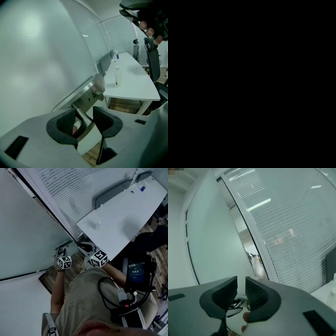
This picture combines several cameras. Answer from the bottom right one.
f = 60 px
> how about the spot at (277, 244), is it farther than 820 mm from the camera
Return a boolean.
false
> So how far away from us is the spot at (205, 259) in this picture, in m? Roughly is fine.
approximately 0.48 m
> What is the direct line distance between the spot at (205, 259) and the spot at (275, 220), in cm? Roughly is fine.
approximately 67 cm
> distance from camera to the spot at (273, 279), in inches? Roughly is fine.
approximately 15 in
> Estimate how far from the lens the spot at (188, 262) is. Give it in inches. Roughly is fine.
approximately 21 in
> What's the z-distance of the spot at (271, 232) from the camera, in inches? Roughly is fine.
approximately 14 in
